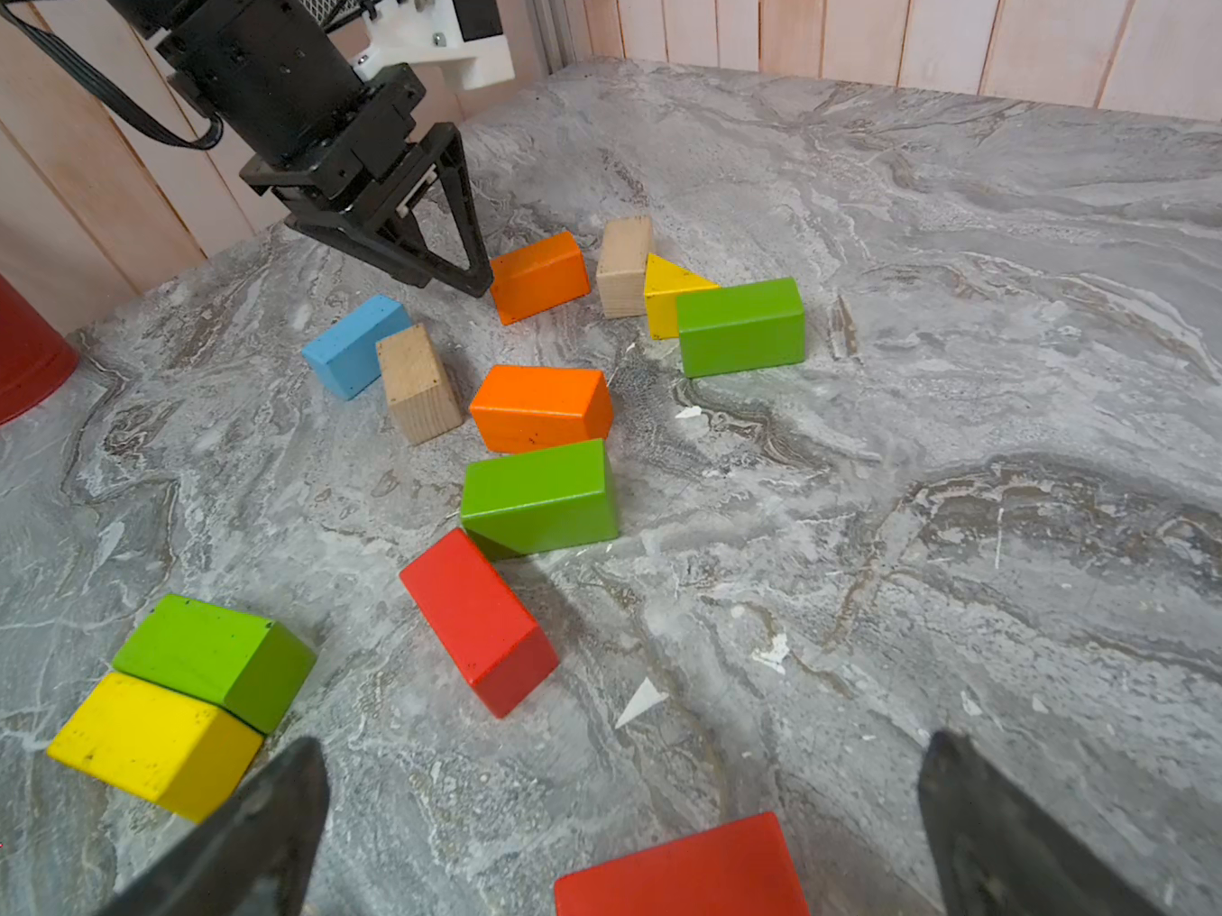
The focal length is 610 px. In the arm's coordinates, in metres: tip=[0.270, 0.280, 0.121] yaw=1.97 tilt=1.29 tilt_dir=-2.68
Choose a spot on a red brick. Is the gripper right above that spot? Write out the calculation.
Red brick: pixel (687, 895)
Where the gripper would land: (693, 896)
Offset right in the picture: about -0.001 m
Offset up in the picture: about 0.000 m
Picture right, in the arm's axes = (cos(yaw), sin(yaw)) = (cos(1.97), sin(1.97)) = (-0.389, 0.921)
Picture up, in the arm's axes = (-sin(yaw), cos(yaw)) = (-0.921, -0.389)
Move = offset right * picture right + offset up * picture up = -0.001 * (-0.389, 0.921) + 0.000 * (-0.921, -0.389) = (0.000, -0.001) m
New position = tip + move = (0.270, 0.280) + (0.000, -0.001) = (0.270, 0.279) m
Distance to move = sqrt(0.000^2 + (-0.001)^2) = 0.001 m
Lined up (within 0.02 m)? 0.001 < 0.02, so yes
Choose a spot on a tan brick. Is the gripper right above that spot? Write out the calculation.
Tan brick: pixel (417, 381)
Where the gripper would land: (693, 896)
Offset right in the picture: about -0.126 m
Offset up in the picture: about 0.204 m
Picture right, in the arm's axes = (cos(yaw), sin(yaw)) = (cos(1.97), sin(1.97)) = (-0.389, 0.921)
Picture up, in the arm's axes = (-sin(yaw), cos(yaw)) = (-0.921, -0.389)
Move = offset right * picture right + offset up * picture up = -0.126 * (-0.389, 0.921) + 0.204 * (-0.921, -0.389) = (-0.139, -0.195) m
New position = tip + move = (0.270, 0.280) + (-0.139, -0.195) = (0.131, 0.085) m
Distance to move = sqrt((-0.139)^2 + (-0.195)^2) = 0.239 m
Lined up (within 0.02 m)? 0.239 >= 0.02, so no
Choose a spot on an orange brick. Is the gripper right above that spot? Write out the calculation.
Orange brick: pixel (538, 273)
Where the gripper would land: (693, 896)
Offset right in the picture: about -0.073 m
Offset up in the picture: about 0.291 m
Picture right, in the arm's axes = (cos(yaw), sin(yaw)) = (cos(1.97), sin(1.97)) = (-0.389, 0.921)
Picture up, in the arm's axes = (-sin(yaw), cos(yaw)) = (-0.921, -0.389)
Move = offset right * picture right + offset up * picture up = -0.073 * (-0.389, 0.921) + 0.291 * (-0.921, -0.389) = (-0.240, -0.180) m
New position = tip + move = (0.270, 0.280) + (-0.240, -0.180) = (0.030, 0.100) m
Distance to move = sqrt((-0.240)^2 + (-0.180)^2) = 0.300 m
Lined up (within 0.02 m)? 0.300 >= 0.02, so no
